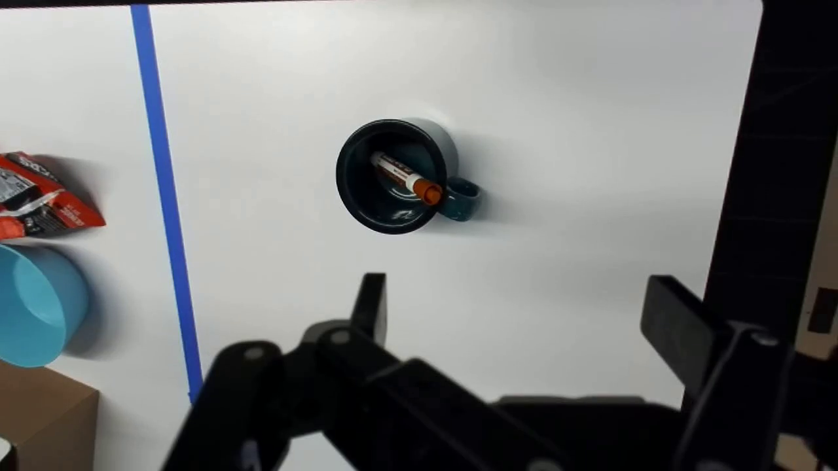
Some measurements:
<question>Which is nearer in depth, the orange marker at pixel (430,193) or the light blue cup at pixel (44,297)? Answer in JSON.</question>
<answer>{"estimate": "orange marker"}</answer>
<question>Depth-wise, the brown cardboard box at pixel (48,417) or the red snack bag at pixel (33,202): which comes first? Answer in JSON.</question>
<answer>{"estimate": "red snack bag"}</answer>
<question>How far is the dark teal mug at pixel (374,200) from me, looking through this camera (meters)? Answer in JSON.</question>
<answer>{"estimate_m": 0.463}</answer>
